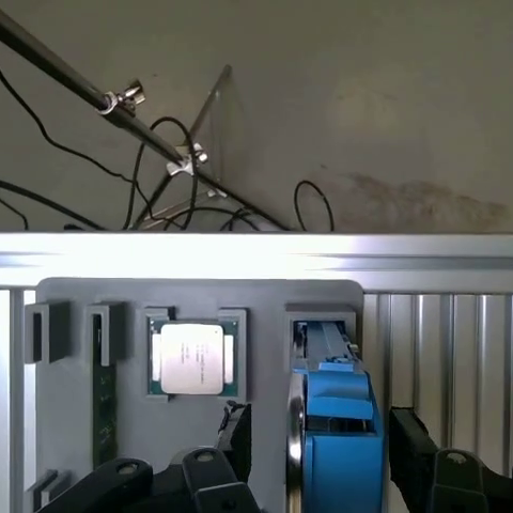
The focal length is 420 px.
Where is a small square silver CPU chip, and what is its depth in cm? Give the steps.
Pixel: (190, 350)
Edges: (190, 324), (190, 393)
Apparent span = 393 − 324 = 69 px
Actual span ≈ 4.1 cm
Distance = focal length × actual span ÷ apparent span = 420 × 4.1 ÷ 69 = 25.0 cm
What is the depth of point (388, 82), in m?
1.108
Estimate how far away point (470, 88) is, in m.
1.101
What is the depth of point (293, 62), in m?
1.116
